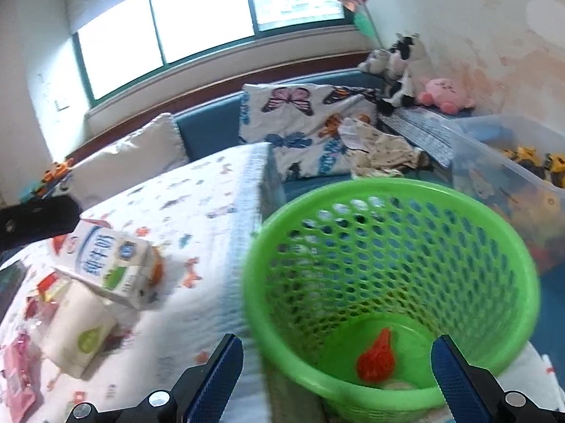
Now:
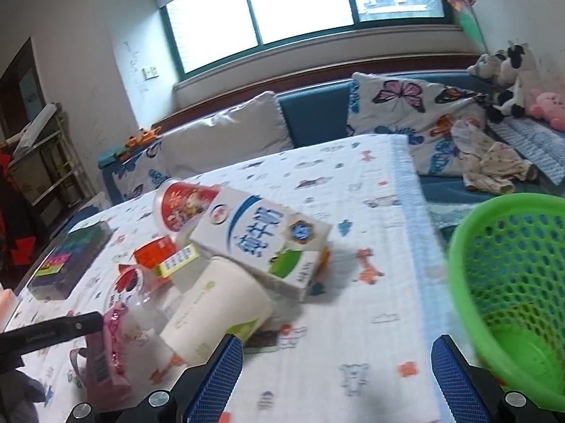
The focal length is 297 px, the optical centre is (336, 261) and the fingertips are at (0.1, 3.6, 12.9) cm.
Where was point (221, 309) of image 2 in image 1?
[72, 322]
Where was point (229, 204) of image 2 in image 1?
[79, 235]
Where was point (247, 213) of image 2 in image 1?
[90, 241]
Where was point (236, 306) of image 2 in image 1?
[81, 319]
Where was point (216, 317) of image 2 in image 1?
[70, 329]
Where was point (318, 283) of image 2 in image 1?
[154, 292]
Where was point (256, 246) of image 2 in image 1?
[95, 267]
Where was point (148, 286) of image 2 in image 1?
[45, 312]
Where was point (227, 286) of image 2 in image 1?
[76, 303]
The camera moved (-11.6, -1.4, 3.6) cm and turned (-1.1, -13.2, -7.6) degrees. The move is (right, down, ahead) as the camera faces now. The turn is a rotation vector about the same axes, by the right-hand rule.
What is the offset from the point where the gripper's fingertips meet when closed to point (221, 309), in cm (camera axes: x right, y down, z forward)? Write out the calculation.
Same point in image 1: (72, 322)
Lens distortion: too large to triangulate
Estimated depth ≈ 20.7 cm
Right of the camera ≈ -8.6 cm
Down from the camera ≈ 3.6 cm
Offset = (right, down, depth) - fingertips = (-8.6, 3.6, 20.7) - (0.1, 3.6, 12.9) = (-8.7, 0.0, 7.8) cm
Between the fingers? no
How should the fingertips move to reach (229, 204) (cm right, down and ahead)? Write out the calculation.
Same point in image 1: (79, 235)
Lens distortion: too large to triangulate
Estimated depth ≈ 24.5 cm
Right of the camera ≈ -9.4 cm
Down from the camera ≈ -5.0 cm
Offset = (right, down, depth) - fingertips = (-9.4, -5.0, 24.5) - (0.1, 3.6, 12.9) = (-9.5, -8.6, 11.6) cm
Between the fingers? no
